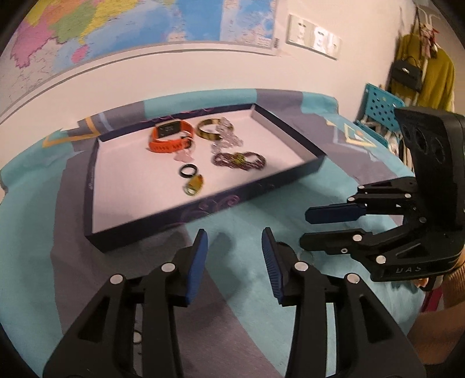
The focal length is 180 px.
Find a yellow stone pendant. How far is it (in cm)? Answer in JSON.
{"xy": [194, 184], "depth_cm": 19.1}
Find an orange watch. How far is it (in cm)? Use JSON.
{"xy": [173, 126], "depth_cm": 26.1}
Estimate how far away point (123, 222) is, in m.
0.15
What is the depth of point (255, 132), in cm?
30.1
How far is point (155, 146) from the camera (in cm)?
22.7
